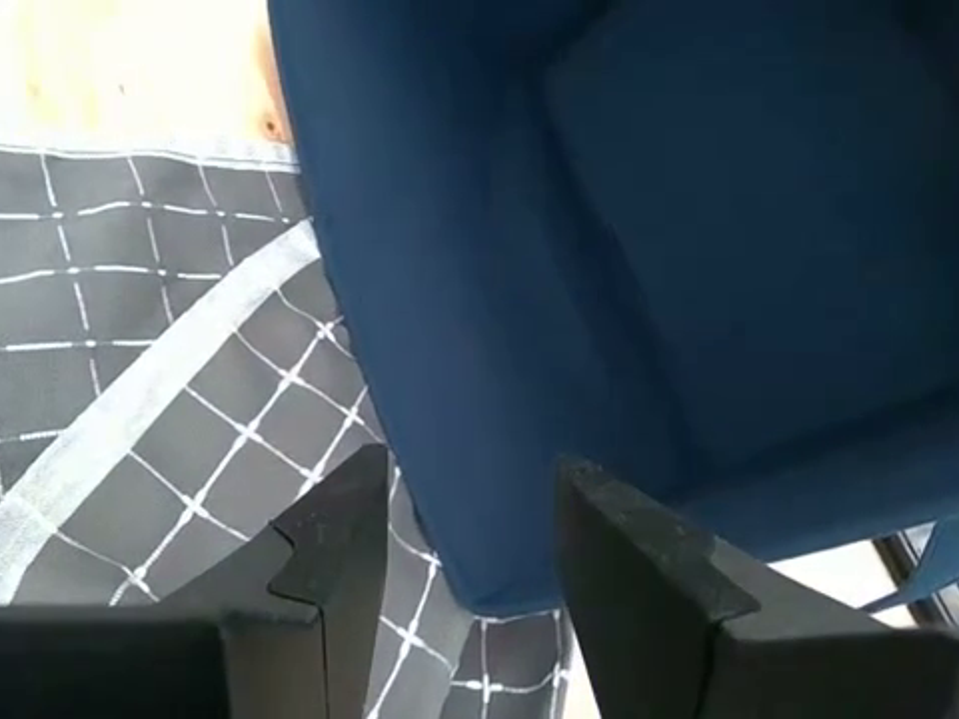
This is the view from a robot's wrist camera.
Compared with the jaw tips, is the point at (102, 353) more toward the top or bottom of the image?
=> The point at (102, 353) is nearer the top of the image than the jaw tips.
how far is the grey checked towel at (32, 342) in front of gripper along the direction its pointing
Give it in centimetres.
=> Roughly 13.0 centimetres.
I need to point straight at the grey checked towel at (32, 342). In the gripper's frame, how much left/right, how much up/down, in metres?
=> Go 0.151 metres left and 0.022 metres down.
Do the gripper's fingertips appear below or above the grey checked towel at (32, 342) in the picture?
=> The gripper's fingertips appear below the grey checked towel at (32, 342) in the picture.
